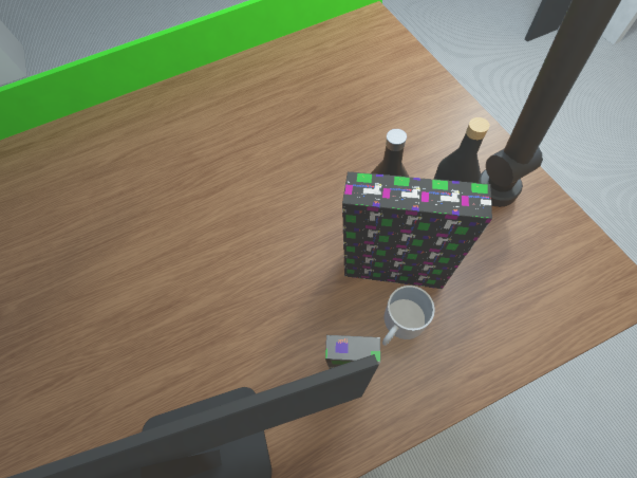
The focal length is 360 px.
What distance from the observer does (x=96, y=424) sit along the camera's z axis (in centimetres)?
67.8

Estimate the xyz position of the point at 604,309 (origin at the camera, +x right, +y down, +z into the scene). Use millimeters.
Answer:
(565, 139, 702)

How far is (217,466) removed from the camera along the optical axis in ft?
1.970

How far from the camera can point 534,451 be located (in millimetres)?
1340

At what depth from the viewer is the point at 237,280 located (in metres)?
0.791

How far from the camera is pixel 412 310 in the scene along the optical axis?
0.727m

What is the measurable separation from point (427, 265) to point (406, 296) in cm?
9.6

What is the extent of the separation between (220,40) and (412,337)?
1.009 meters

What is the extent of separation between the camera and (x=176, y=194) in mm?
912

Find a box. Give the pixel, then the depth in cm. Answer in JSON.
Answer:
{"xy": [410, 226], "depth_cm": 54.2}

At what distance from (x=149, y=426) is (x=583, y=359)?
64.37 inches

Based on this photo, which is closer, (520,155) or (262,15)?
(520,155)

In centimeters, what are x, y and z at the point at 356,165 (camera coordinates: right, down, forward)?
(9.7, -18.6, 90.9)

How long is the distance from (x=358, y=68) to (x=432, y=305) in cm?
76.1

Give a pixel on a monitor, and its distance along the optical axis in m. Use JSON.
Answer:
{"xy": [230, 460], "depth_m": 0.625}

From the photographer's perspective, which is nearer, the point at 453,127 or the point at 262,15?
the point at 453,127

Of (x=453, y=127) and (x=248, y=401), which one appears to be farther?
(x=453, y=127)

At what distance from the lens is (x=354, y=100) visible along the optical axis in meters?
1.011

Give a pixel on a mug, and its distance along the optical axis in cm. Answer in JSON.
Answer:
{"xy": [408, 313], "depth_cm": 72.4}

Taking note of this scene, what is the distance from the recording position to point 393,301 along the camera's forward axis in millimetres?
733
